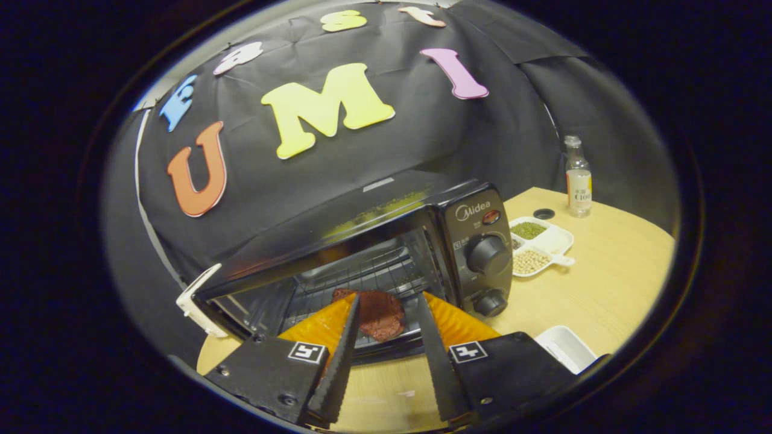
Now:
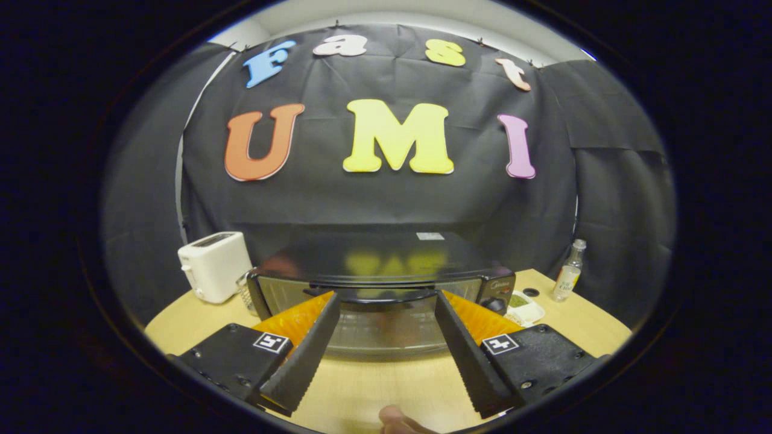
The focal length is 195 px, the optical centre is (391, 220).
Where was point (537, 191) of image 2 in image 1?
[500, 109]
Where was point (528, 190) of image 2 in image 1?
[489, 110]
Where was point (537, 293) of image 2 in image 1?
[551, 213]
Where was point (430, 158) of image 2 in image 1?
[364, 111]
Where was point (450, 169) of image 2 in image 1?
[390, 113]
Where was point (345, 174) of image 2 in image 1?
[284, 163]
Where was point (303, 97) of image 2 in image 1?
[219, 114]
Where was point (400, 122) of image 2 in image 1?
[319, 91]
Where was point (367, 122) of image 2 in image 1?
[285, 107]
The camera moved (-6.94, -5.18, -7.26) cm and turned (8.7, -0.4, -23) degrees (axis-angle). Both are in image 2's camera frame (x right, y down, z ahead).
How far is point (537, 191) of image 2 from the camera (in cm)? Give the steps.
In image 1: (500, 109)
Lens distortion: too large to triangulate
Depth ≈ 60.9 cm
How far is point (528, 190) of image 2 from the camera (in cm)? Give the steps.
In image 1: (489, 110)
Lens distortion: too large to triangulate
Depth ≈ 60.5 cm
